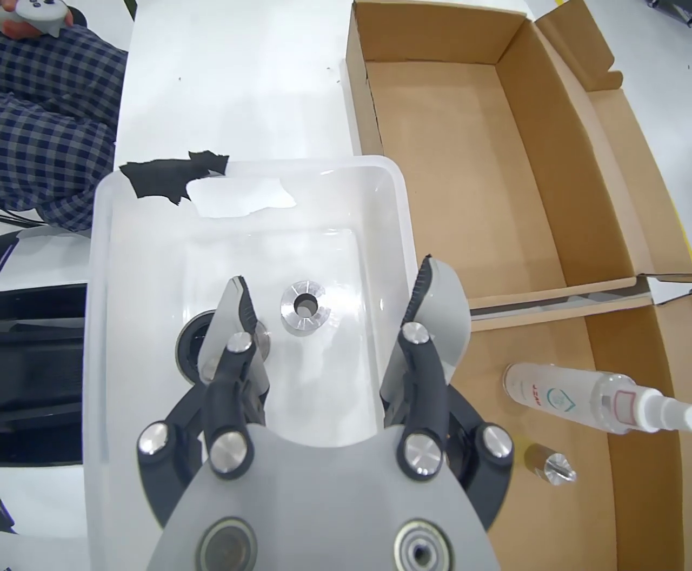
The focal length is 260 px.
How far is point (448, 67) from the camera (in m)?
0.32
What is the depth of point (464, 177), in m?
0.28
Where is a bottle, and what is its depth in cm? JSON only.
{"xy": [572, 397], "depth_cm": 16.9}
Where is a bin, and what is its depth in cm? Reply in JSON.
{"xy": [104, 281], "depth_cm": 15.0}
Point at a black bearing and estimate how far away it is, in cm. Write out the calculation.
Position in the image: (186, 346)
Edge pixels: (184, 377), (198, 315)
Apparent size = √((198 − 184)² + (377 − 315)²) = 64 px
Physical size ≈ 4.0 cm
Depth = focal length × physical size / apparent size = 260 × 4.0 / 64 = 16.2 cm
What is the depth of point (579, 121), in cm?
23.4
